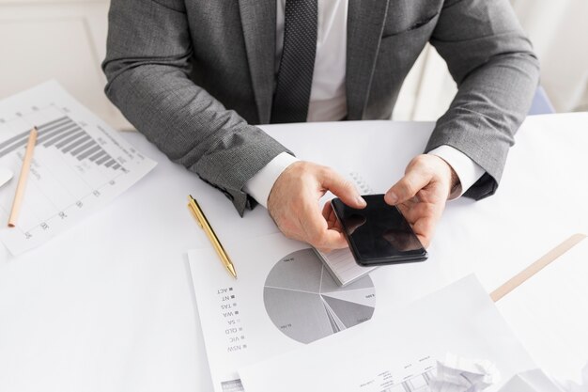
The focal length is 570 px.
1. What's the camera's distance to the wooden stick @ (23, 178)? (in m) Just the number.
0.819
2. Could you estimate how far the gold pen @ (210, 234) is from the camera? (in m) Just the number.
0.771
3. Would the black smartphone @ (378, 233) be more than 0.3 m from the camera in this shot? True or false?
true
4. Can you estimate how far the wooden stick @ (23, 178) is from the gold pen @ (210, 234)? (in m) Just the number.
0.291
